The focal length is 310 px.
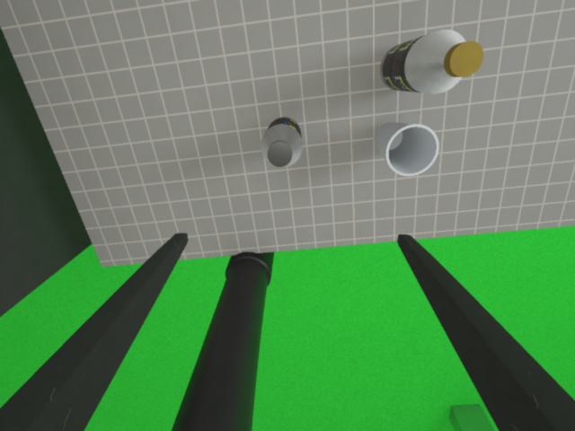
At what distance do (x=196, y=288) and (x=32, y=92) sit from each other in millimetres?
1288

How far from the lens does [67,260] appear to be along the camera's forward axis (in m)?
0.674

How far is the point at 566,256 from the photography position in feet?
4.903

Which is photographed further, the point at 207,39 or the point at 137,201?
the point at 137,201

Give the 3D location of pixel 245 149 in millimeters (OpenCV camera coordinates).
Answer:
(-70, -111, 513)

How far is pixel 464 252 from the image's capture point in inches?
59.09

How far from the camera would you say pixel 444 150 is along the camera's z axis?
505 mm

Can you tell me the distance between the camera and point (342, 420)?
203.7 centimetres

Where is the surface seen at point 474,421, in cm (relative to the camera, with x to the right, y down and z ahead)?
(113.1, 124.4, 184.3)

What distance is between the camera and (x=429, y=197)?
54.0 centimetres

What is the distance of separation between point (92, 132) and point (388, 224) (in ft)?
1.758

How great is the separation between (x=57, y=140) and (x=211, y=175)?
10.30 inches

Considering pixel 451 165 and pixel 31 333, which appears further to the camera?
pixel 31 333

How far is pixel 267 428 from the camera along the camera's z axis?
2.092m

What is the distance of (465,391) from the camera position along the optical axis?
74.66 inches

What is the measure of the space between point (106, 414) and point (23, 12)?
8.097 feet

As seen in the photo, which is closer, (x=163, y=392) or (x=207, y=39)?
(x=207, y=39)

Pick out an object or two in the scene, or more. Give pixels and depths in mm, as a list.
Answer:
- cup (407, 146): 474 mm
- bottle (281, 147): 360 mm
